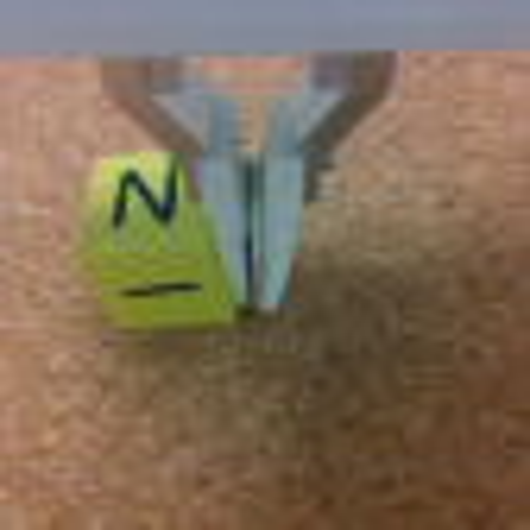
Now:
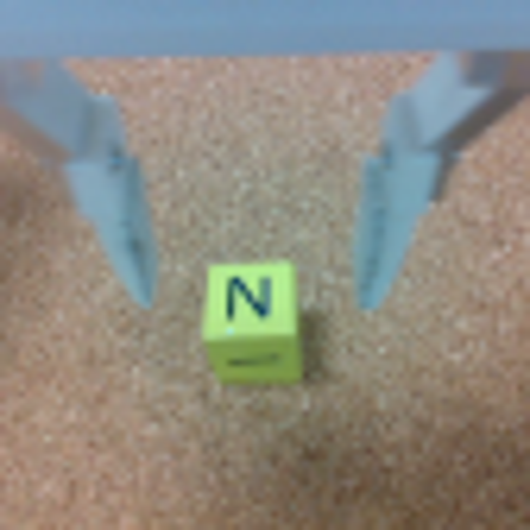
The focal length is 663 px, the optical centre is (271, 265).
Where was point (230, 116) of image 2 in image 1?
out of view
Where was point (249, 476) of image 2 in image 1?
out of view
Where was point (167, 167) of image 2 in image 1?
out of view
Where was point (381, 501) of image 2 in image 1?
[24, 497]
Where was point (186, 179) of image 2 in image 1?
out of view
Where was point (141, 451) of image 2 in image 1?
out of view
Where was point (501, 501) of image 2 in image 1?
[189, 476]
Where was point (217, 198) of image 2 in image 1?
out of view
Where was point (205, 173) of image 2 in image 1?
out of view
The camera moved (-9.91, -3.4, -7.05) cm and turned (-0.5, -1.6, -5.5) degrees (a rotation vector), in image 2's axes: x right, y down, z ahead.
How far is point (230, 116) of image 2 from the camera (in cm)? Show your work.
Match in image 1: out of view, so can't triangulate
Depth by eye ≈ 36.8 cm
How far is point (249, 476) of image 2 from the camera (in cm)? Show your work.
Match in image 1: out of view, so can't triangulate
Depth by eye ≈ 24.5 cm
